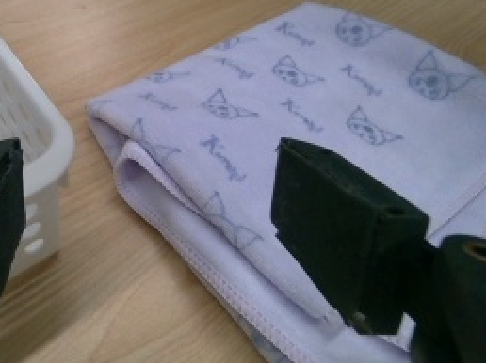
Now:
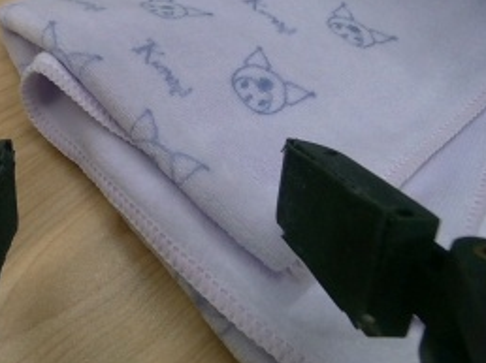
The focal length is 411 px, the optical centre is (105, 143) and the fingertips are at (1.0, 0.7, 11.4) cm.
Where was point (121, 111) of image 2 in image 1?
[196, 193]
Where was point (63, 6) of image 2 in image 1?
[143, 104]
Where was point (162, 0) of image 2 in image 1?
[219, 102]
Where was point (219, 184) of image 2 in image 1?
[271, 250]
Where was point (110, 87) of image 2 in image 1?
[187, 173]
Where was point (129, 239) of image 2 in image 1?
[196, 289]
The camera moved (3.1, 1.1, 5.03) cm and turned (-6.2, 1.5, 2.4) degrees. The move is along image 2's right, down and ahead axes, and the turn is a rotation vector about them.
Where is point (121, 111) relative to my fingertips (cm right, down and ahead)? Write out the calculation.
In image 1: (196, 193)
Lens distortion: small
Without the rotation = (196, 193) rotated by (6.2, -1.5, -2.4) degrees = (185, 145)
Shift in x = 185 - 121 = 64 px
Pixels from centre = 185 - 105 = 80 px
Depth = (focal length · move right - pixels from centre · move ahead) / shift = (411 · 3.1 - 80 · 5.03) / 64 = (1274.1 - 402.4) / 64 = 871.7 / 64 = 13.6 cm
Right of the camera = (x - centre x) · depth / focal length = (121 - 105) · 13.6 / 411 = 0.5 cm
Down from the camera = (y - centre y) · depth / focal length = (111 - 143) · 13.6 / 411 = -1.1 cm
Offset = (right, down, depth) - fingertips = (0.5, -1.1, 13.6) - (1.0, 0.7, 11.4) = (-0.5, -1.8, 2.2) cm
Between the fingers? no
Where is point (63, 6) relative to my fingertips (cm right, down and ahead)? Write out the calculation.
In image 1: (143, 104)
Lens distortion: small
Without the rotation = (143, 104) rotated by (6.2, -1.5, -2.4) degrees = (130, 57)
Shift in x = 130 - 63 = 67 px
Pixels from centre = 130 - 105 = 25 px
Depth = (focal length · move right - pixels from centre · move ahead) / shift = (411 · 3.1 - 25 · 5.03) / 67 = (1274.1 - 125.75) / 67 = 1148.35 / 67 = 17.1 cm
Right of the camera = (x - centre x) · depth / focal length = (63 - 105) · 17.1 / 411 = -1.7 cm
Down from the camera = (y - centre y) · depth / focal length = (6 - 143) · 17.1 / 411 = -5.7 cm
Offset = (right, down, depth) - fingertips = (-1.7, -5.7, 17.1) - (1.0, 0.7, 11.4) = (-2.7, -6.4, 5.7) cm
Between the fingers? no
